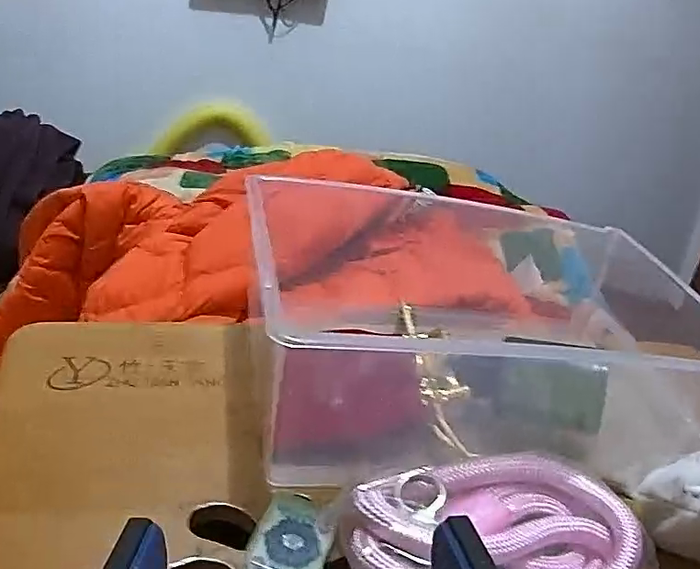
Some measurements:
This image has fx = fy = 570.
Measured from the camera, the spot at (339,559) is 185 mm away.
From the lens, the spot at (113,113) is about 1643 mm away.
From the viewpoint of this photo, the spot at (265,310) is 181 mm away.
The camera is separated from the spot at (424,334) by 336 mm.
From where the picture was taken, the spot at (269,228) is about 315 mm away.
